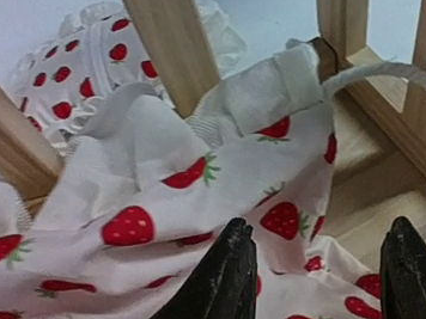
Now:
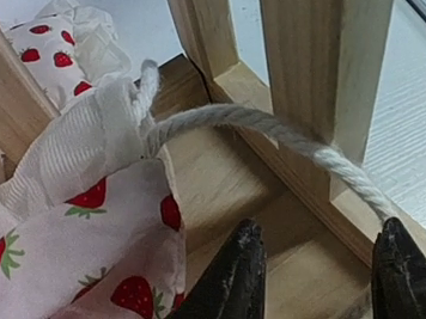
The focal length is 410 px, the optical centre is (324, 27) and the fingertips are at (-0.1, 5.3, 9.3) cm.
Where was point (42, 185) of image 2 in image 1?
[233, 121]
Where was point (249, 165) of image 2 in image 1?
[366, 129]
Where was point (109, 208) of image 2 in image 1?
[293, 137]
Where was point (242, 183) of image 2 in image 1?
[361, 143]
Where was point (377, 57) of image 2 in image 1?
out of view
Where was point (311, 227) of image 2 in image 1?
[416, 180]
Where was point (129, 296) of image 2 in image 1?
[275, 220]
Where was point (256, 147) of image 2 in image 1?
[375, 113]
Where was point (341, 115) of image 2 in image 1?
out of view
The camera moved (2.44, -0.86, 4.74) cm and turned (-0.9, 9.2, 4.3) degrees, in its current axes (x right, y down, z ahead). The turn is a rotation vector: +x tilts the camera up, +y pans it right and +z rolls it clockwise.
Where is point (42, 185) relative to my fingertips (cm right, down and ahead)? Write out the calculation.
Match in image 1: (233, 121)
Lens distortion: too large to triangulate
Estimated depth: about 8.6 cm
Right of the camera: about -7.6 cm
Down from the camera: about 4.3 cm
From the fingertips = (right, down, depth) - fingertips = (-7.6, 4.3, 8.6) - (-0.1, 5.3, 9.3) = (-7.5, -1.0, -0.7) cm
If I closed now, would that point be between the fingertips? no
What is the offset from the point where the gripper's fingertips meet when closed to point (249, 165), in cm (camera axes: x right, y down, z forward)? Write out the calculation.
Match in image 1: (366, 129)
Lens distortion: too large to triangulate
Estimated depth: about 16.4 cm
Right of the camera: about -3.1 cm
Down from the camera: about 5.8 cm
From the fingertips = (right, down, depth) - fingertips = (-3.1, 5.8, 16.4) - (-0.1, 5.3, 9.3) = (-3.0, 0.5, 7.1) cm
If I closed now, would that point be between the fingertips? no
